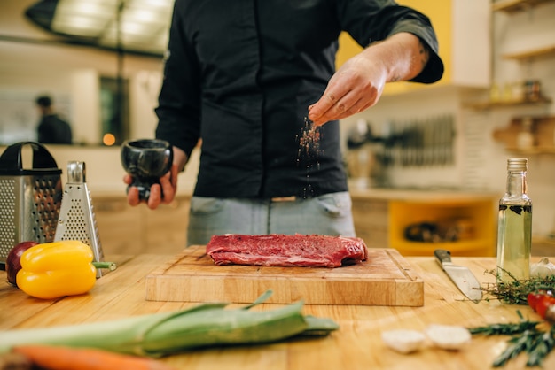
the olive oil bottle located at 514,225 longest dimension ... 16.8 centimetres
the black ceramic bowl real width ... 8.3 centimetres
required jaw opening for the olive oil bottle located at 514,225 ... 4.6 centimetres
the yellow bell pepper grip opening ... 7.6 centimetres
